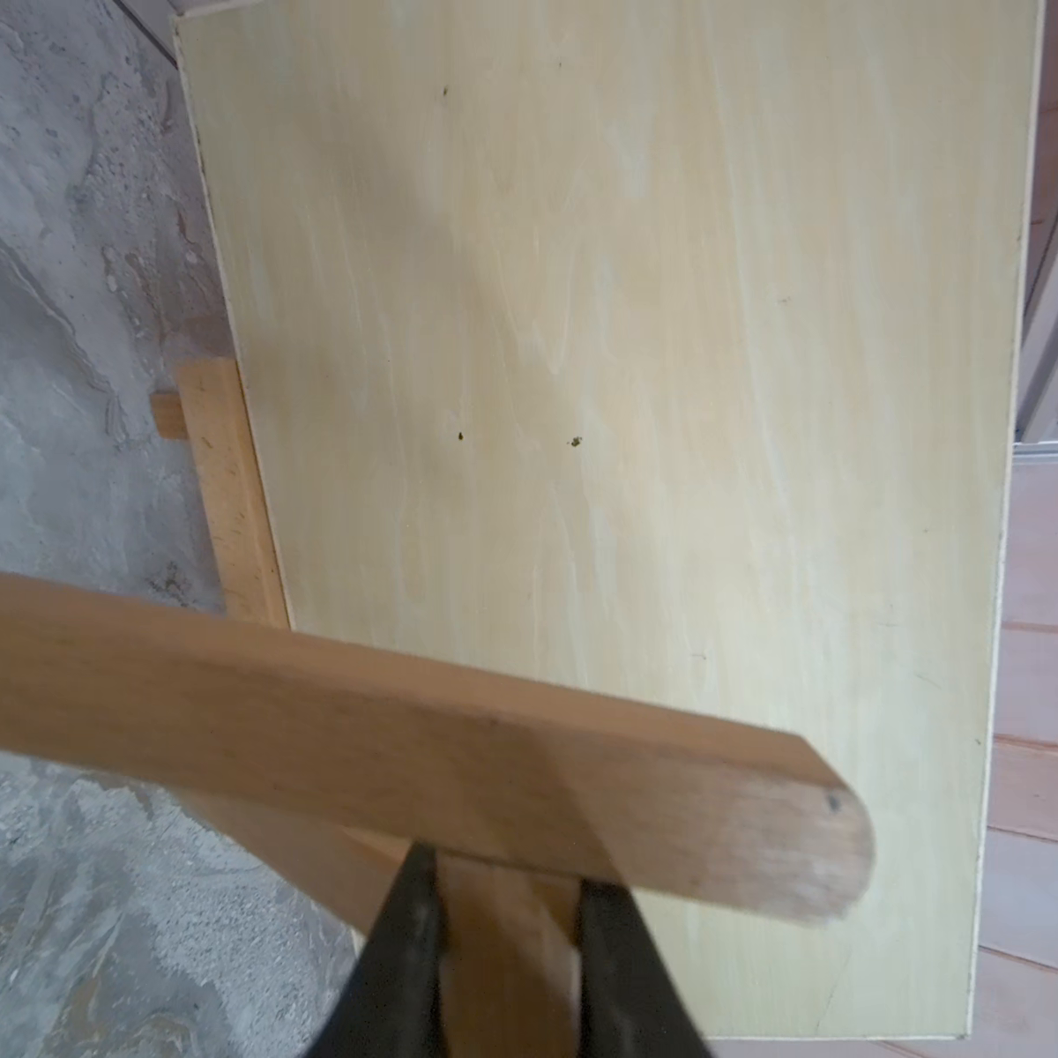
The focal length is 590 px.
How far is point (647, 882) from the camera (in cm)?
7.1
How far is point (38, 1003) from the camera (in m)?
0.229
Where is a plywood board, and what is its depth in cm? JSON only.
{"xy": [620, 255], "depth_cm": 21.9}
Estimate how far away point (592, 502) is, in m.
0.241
